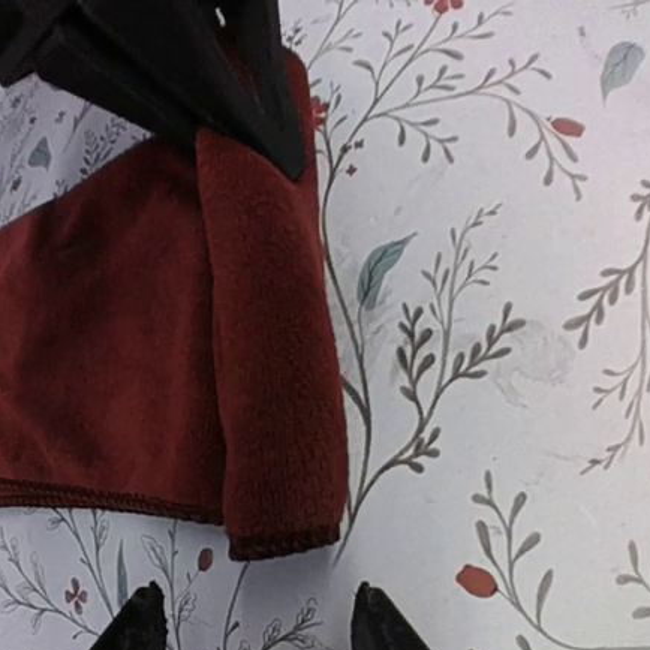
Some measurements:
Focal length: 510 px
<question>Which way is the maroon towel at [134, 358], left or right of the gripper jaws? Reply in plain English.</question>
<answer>It's left for the maroon towel.</answer>
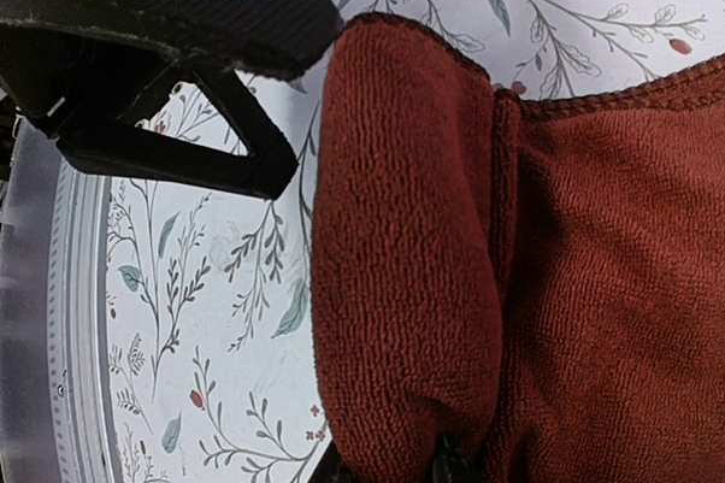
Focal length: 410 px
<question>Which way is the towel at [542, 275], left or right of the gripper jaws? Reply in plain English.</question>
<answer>It's right for the towel.</answer>
